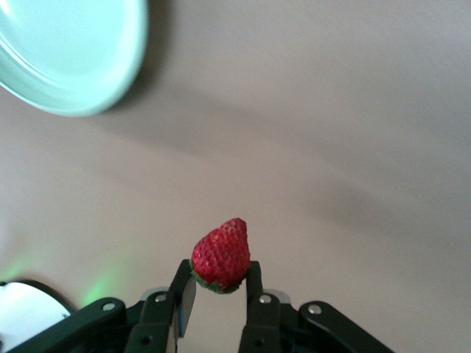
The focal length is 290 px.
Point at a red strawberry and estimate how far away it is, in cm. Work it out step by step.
Location: (219, 262)
Edges: (216, 229), (224, 293)
Size in pixels = √((224 - 216)² + (293 - 229)²) = 64 px
True size ≈ 3.2 cm
Depth = focal length × true size / size in pixels = 290 × 3.2 / 64 = 14.5 cm
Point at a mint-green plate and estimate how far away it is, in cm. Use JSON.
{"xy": [72, 53], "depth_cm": 25.2}
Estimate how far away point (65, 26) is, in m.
0.24
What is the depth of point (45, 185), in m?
0.36
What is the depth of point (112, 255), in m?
0.41
